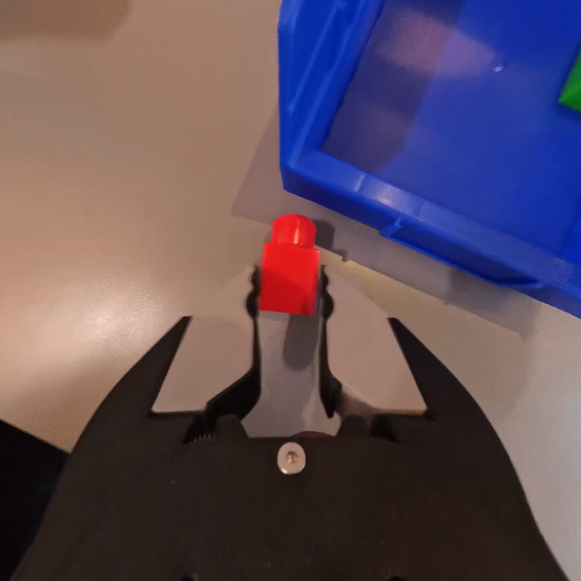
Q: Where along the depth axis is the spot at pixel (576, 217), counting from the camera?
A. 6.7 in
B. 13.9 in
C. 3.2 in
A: A
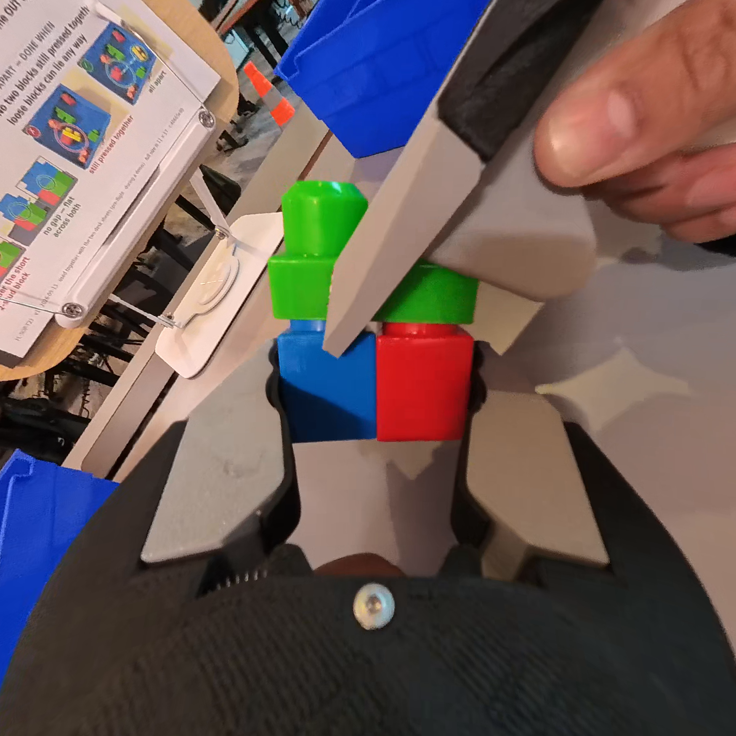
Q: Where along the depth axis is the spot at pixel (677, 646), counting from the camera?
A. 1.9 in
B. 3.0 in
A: A
